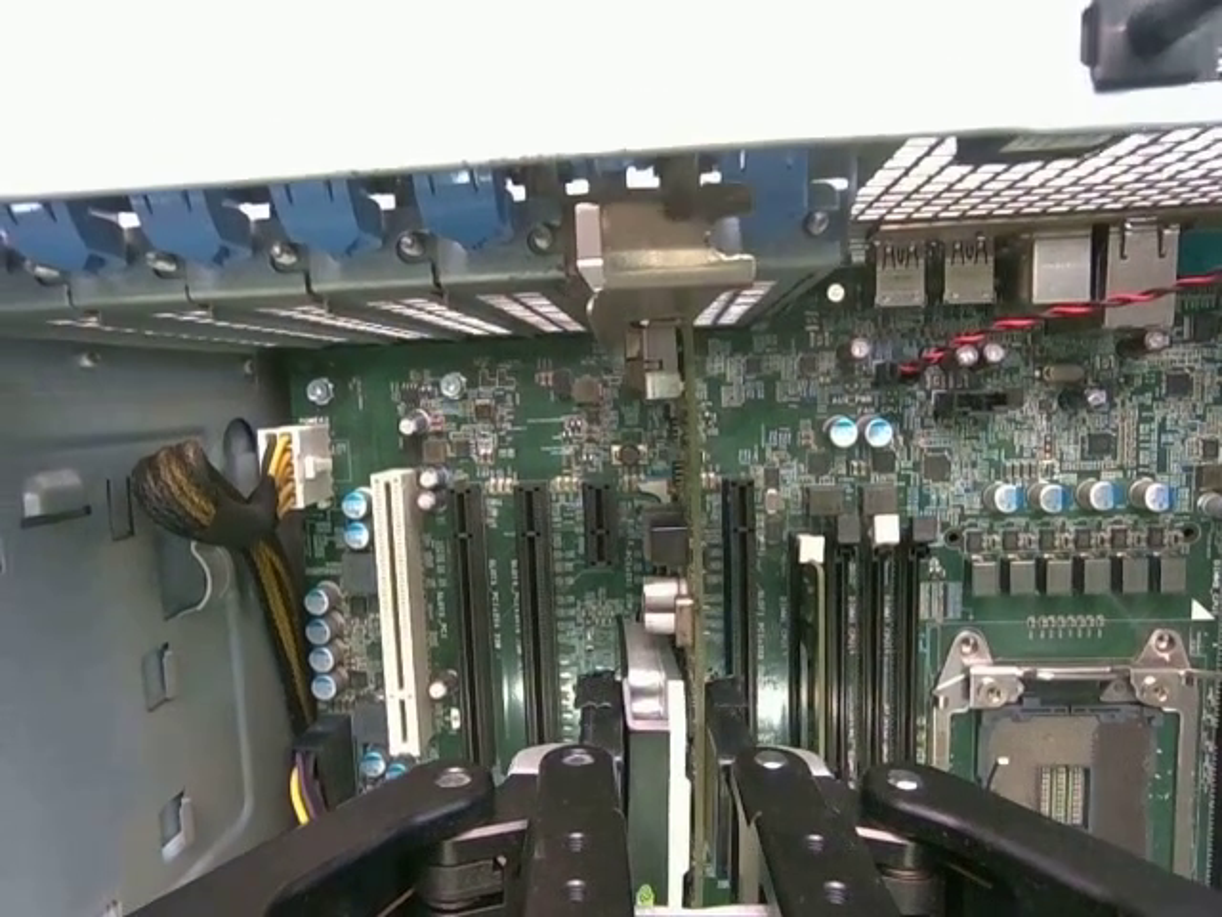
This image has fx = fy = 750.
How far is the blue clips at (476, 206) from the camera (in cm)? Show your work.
Real size ~ 1.2 cm
Opposite edges: (420, 214), (509, 203)
Size in pixels = sqrt((509 - 420)**2 + (214 - 203)**2) = 90 px
Distance = focal length * real size / size in pixels = 750 * 1.2 / 90 = 10.0 cm
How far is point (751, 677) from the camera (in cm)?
22.5
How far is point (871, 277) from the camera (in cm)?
20.6
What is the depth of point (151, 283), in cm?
11.9
